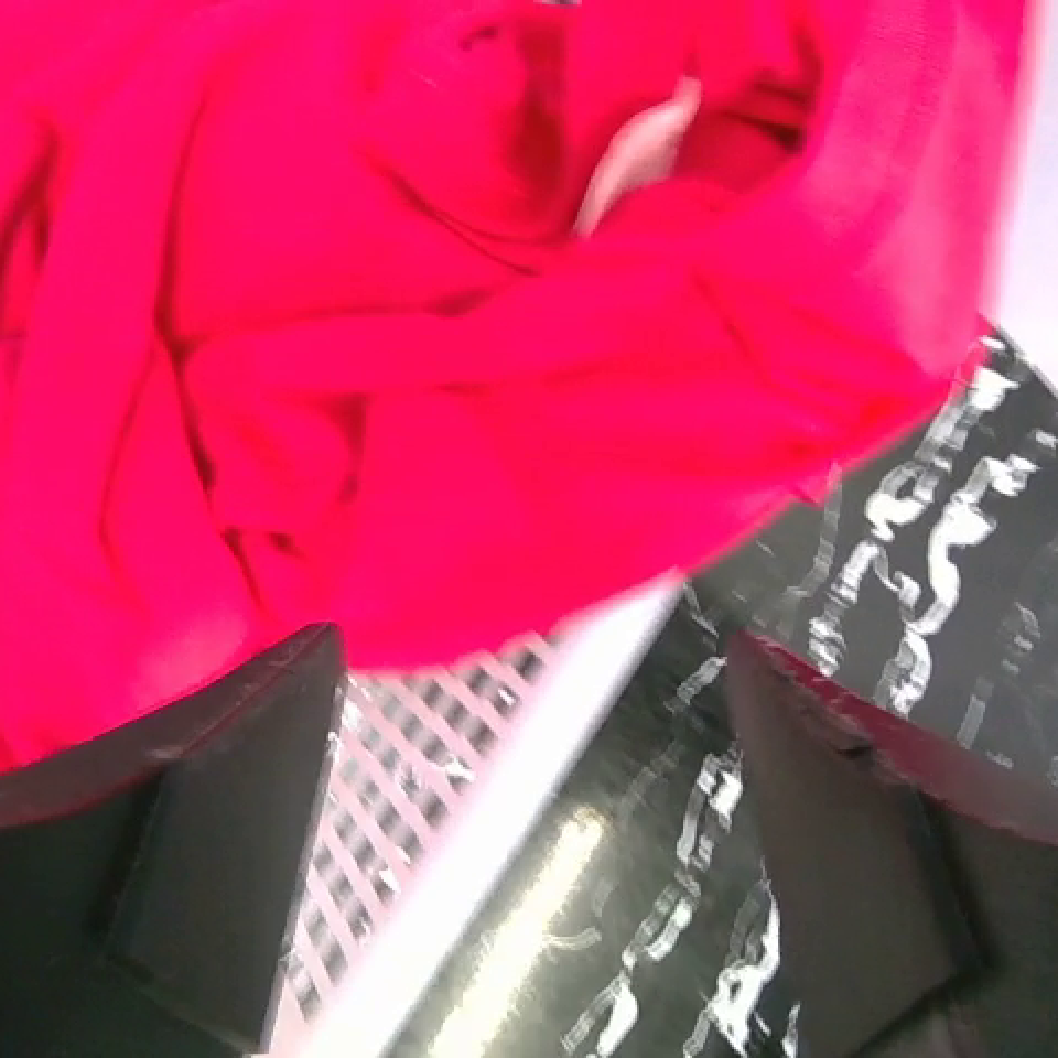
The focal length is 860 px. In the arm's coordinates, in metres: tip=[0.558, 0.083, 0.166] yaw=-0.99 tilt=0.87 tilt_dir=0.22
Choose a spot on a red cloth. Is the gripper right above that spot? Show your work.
Red cloth: at (236, 342)
Spot straight below the gripper: (432, 597)
Gap right in the picture ≈ -0.043 m
Gap up in the picture ≈ 0.060 m
Picture right, in the arm's axes = (cos(yaw), sin(yaw)) = (cos(-0.99), sin(-0.99)) = (0.549, -0.836)
Picture up, in the arm's axes = (-sin(yaw), cos(yaw)) = (0.836, 0.549)
Move = gap right × picture right + gap up × picture up = -0.043 × (0.549, -0.836) + 0.060 × (0.836, 0.549) = (0.027, 0.069) m
Goal = tip + move = (0.558, 0.083) + (0.027, 0.069) = (0.585, 0.152) m
Distance to move = √(0.027² + 0.069²) = 0.074 m
Lined up (within 0.02 m)? 0.074 ≥ 0.02, so no
